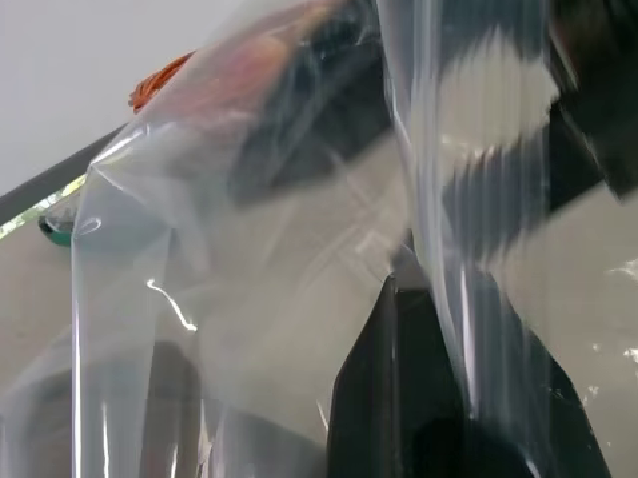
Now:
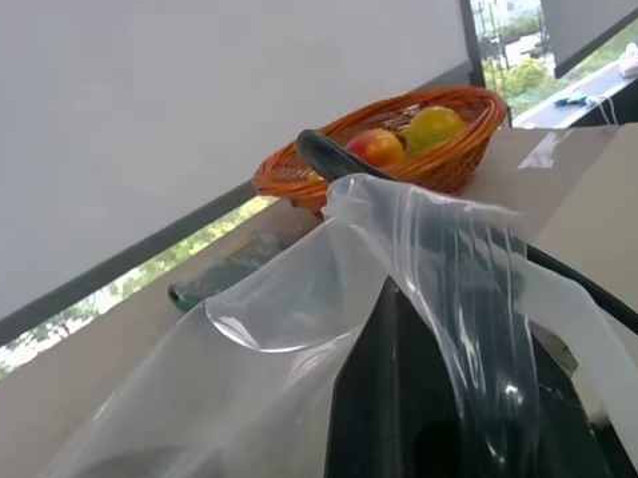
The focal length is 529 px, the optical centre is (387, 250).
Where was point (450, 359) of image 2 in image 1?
moved
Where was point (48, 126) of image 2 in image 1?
out of view
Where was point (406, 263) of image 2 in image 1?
moved
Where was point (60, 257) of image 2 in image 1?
out of view
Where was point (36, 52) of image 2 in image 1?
out of view
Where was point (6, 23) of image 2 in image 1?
out of view
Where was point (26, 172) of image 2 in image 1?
out of view
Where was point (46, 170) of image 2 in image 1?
out of view
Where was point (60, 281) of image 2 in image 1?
out of view
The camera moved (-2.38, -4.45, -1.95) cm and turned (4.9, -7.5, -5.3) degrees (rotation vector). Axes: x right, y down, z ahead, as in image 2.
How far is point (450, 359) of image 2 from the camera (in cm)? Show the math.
In image 1: it moved, so can't triangulate
Depth by eye ~ 7.0 cm
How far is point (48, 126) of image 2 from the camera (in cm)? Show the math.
In image 1: out of view, so can't triangulate
Depth by eye ~ 60.6 cm
